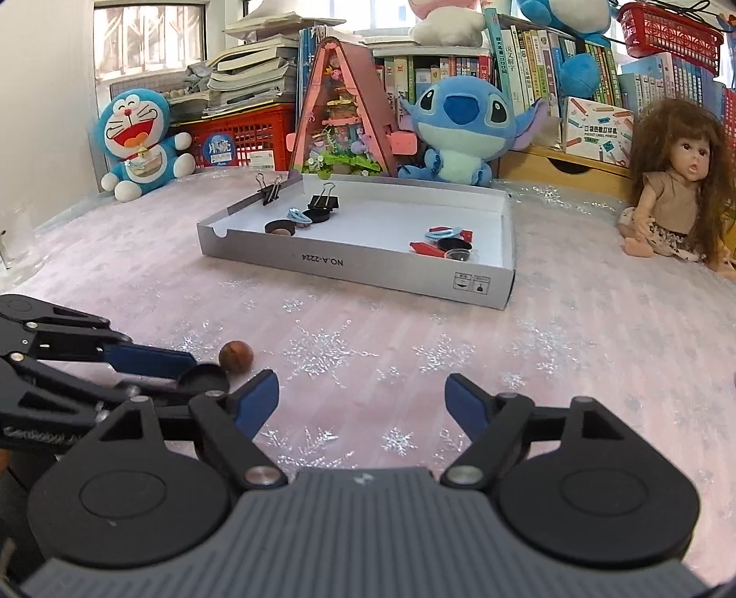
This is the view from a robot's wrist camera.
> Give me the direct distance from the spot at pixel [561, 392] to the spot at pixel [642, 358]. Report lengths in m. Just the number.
0.090
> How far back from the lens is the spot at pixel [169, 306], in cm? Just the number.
26.1
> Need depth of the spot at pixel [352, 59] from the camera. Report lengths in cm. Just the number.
41.1
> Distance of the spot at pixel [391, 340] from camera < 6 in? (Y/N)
N.
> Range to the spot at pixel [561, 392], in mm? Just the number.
183
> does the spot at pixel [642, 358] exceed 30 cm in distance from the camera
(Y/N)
N.
